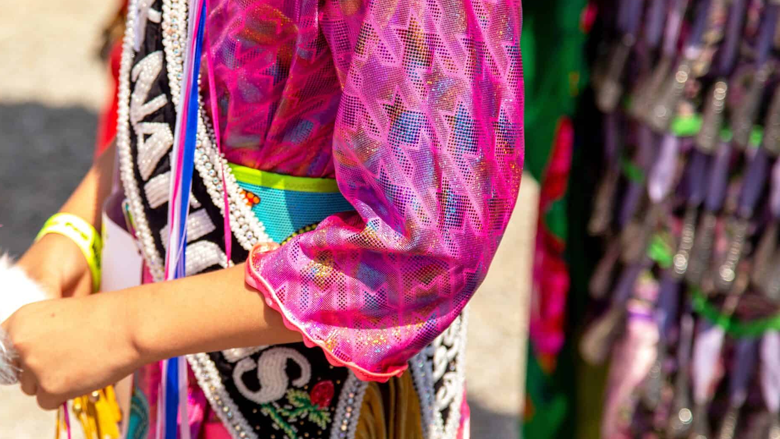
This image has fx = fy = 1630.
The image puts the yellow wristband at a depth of 1.32 m.
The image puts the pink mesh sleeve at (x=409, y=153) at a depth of 1.03 m.
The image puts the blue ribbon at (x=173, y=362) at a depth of 1.19 m.
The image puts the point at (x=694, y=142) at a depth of 1.68 m.
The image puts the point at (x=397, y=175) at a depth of 1.04 m.
